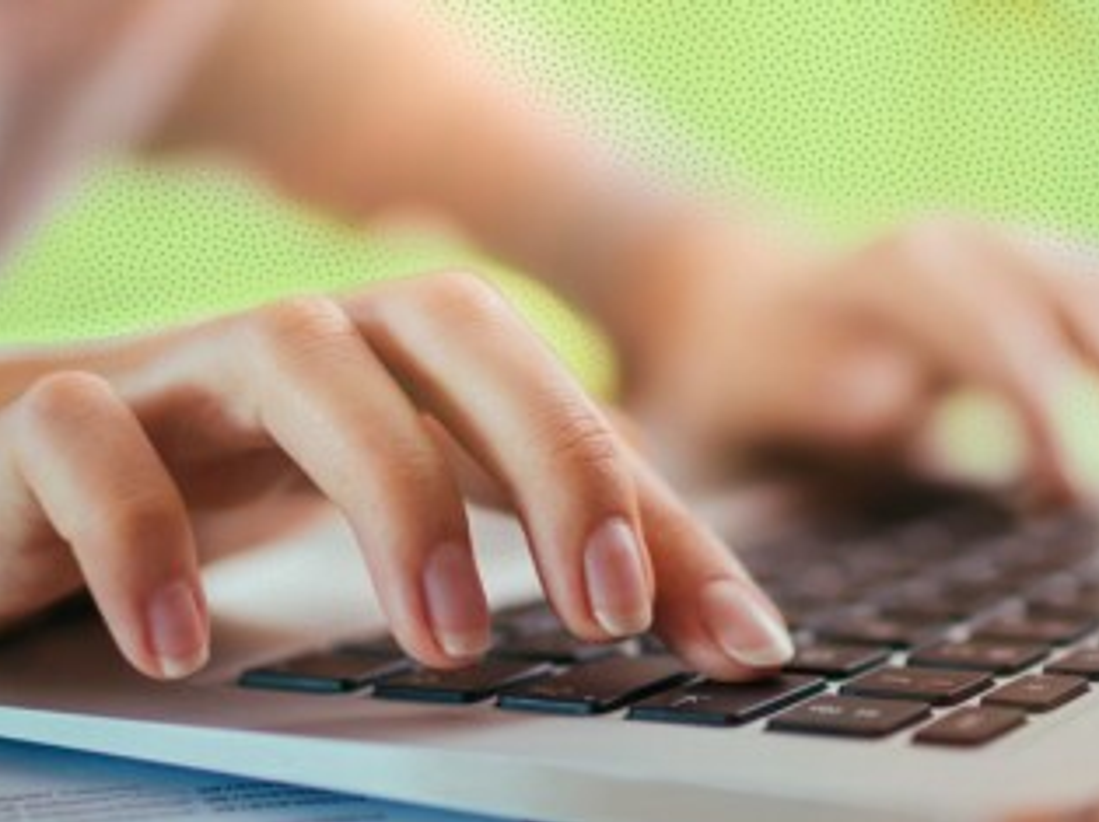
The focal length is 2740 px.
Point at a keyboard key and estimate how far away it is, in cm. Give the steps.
Pixel: (726, 701)
Opposite edges: (631, 715), (824, 687)
Size in the image = sqrt((824 - 631)^2 + (715 - 687)^2) = 195 px
Physical size: about 2.2 cm
Depth = focal length * physical size / size in the image = 2740 * 2.2 / 195 = 30.9 cm
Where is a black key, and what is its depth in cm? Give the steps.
Pixel: (596, 687)
Opposite edges: (502, 704), (684, 669)
Size in the image = sqrt((684 - 502)^2 + (704 - 669)^2) = 185 px
Physical size: about 2.2 cm
Depth = focal length * physical size / size in the image = 2740 * 2.2 / 185 = 32.6 cm
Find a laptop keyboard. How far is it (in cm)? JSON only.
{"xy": [855, 634], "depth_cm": 37.4}
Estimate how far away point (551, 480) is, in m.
0.336
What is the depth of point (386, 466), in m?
0.336
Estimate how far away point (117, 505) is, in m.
0.343
